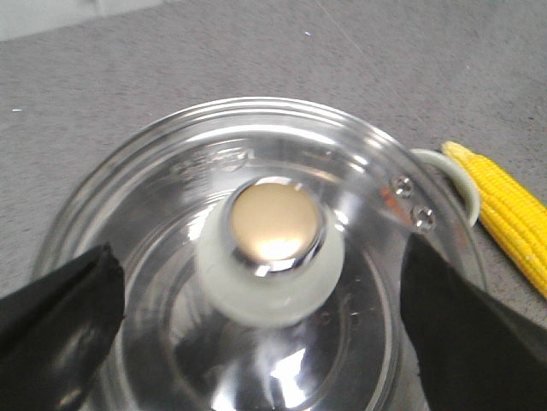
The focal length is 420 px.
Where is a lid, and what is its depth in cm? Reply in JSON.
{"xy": [185, 353], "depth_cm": 26.9}
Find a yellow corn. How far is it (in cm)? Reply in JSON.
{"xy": [514, 216], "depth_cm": 37.0}
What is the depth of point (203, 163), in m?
0.273
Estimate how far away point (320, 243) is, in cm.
18.3
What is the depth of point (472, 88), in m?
0.507
